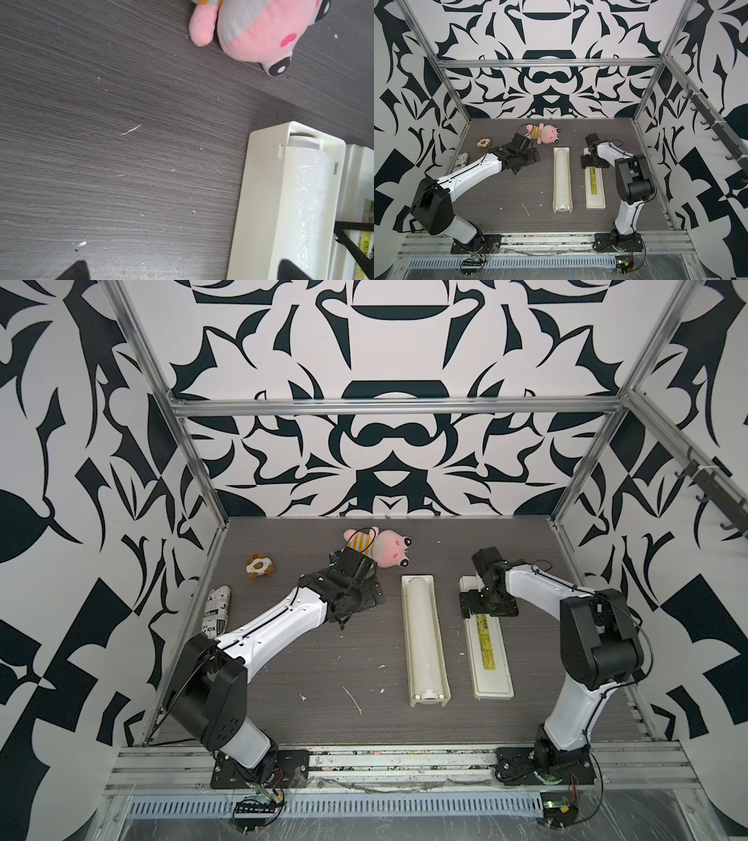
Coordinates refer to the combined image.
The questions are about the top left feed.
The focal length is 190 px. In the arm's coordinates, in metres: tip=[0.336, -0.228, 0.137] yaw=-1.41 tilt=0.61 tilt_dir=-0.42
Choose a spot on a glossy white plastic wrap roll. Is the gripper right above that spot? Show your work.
Glossy white plastic wrap roll: pixel (308, 205)
Going straight down, the gripper lands at: (137, 217)
Gap right in the picture ≈ 0.175 m
Gap up in the picture ≈ 0.009 m
Picture right, in the arm's axes = (cos(yaw), sin(yaw)) = (cos(-1.41), sin(-1.41)) = (0.160, -0.987)
Picture up, in the arm's axes = (-sin(yaw), cos(yaw)) = (0.987, 0.160)
Move = gap right * picture right + gap up * picture up = 0.175 * (0.160, -0.987) + 0.009 * (0.987, 0.160) = (0.037, -0.171) m
Goal = tip + move = (0.336, -0.228) + (0.037, -0.171) = (0.373, -0.399) m
Distance to move = sqrt(0.037^2 + (-0.171)^2) = 0.175 m
Lined up (within 0.02 m)? 0.175 >= 0.02, so no
